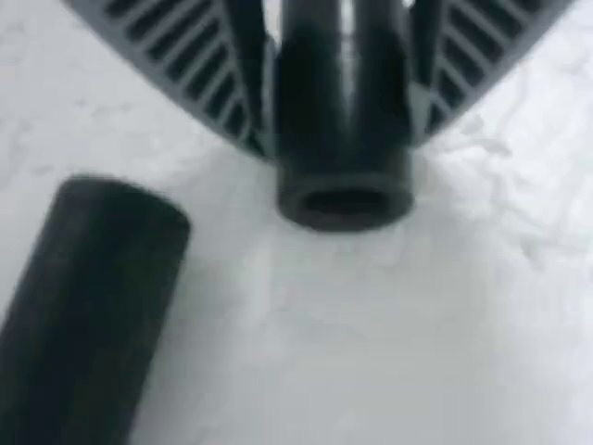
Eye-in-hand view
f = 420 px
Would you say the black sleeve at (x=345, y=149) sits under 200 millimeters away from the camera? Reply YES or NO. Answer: YES.
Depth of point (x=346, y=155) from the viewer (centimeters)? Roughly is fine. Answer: 9 centimeters.
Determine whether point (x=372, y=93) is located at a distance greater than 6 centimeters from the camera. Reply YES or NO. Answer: YES.
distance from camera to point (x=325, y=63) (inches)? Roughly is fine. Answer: 4 inches.
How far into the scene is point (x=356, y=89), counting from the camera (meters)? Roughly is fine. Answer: 0.09 meters.
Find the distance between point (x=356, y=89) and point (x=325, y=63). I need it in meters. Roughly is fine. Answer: 0.01 meters.
